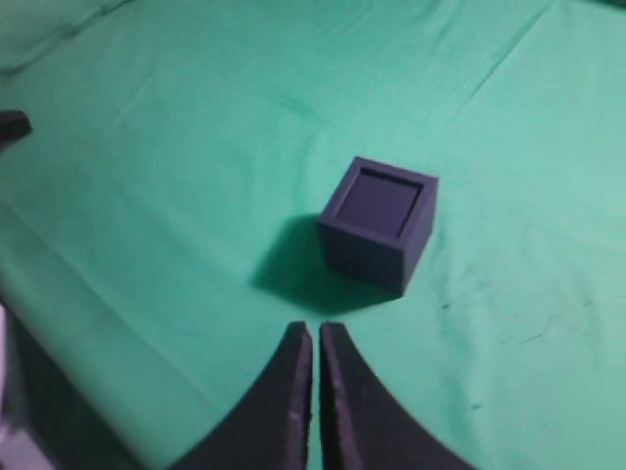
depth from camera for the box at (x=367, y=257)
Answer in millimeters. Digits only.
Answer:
418
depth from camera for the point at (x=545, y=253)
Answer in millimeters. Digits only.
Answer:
454
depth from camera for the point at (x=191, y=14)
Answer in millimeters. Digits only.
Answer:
792
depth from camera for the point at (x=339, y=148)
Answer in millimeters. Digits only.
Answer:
568
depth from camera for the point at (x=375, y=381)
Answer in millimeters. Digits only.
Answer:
89
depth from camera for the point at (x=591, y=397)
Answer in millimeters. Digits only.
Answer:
377
